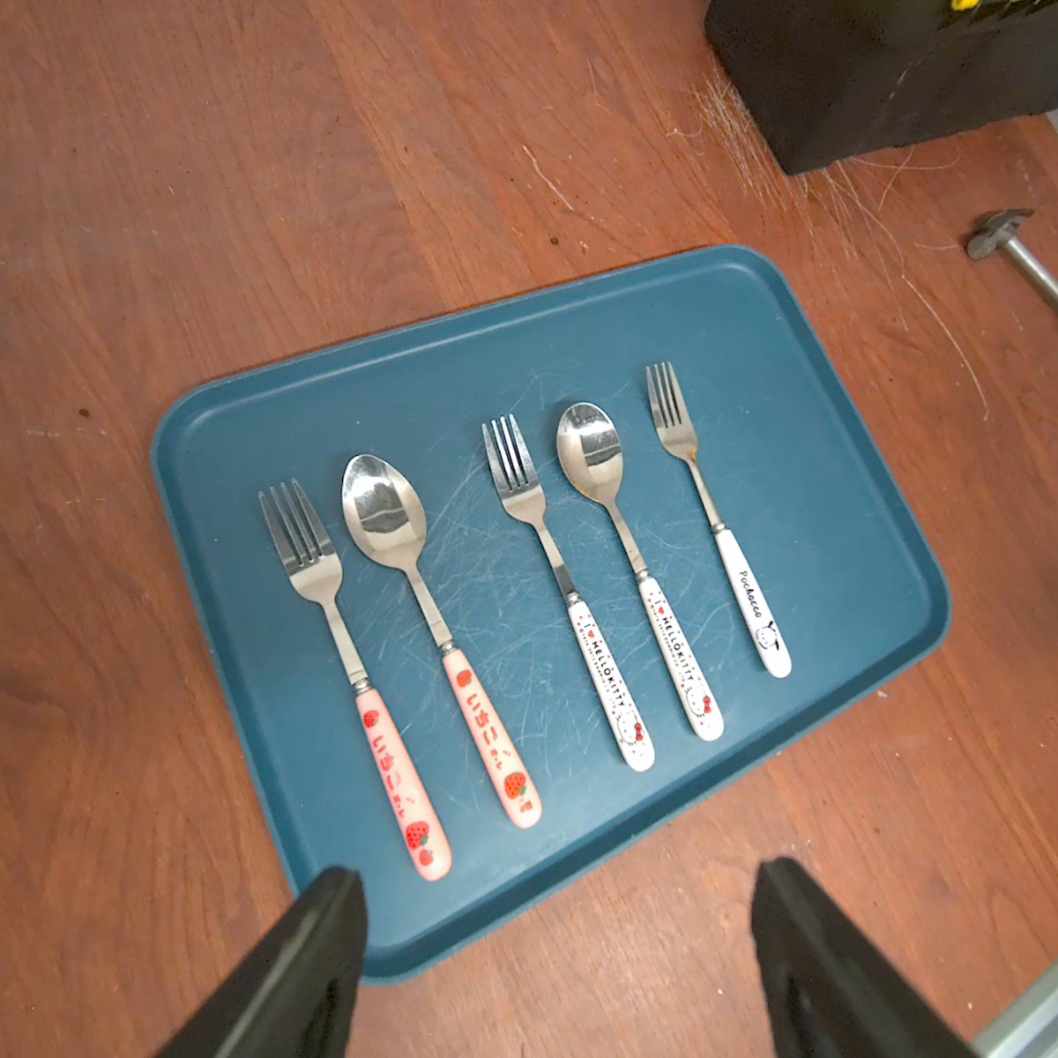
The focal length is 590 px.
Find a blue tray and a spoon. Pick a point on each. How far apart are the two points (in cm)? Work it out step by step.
Blue tray: at (398, 394), depth ≈ 31.7 cm
Spoon: at (380, 501), depth ≈ 28.0 cm
Offset in the image plane ≈ 5.6 cm
Depth offset = 31.7 − 28.0 = 3.7 cm
Total distance = √(offset in the image plane² + depth offset²) = √(5.6² + 3.7²) = 6.7 cm
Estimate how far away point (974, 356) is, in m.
0.44
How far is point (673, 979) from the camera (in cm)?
27.8
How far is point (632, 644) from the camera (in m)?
0.31
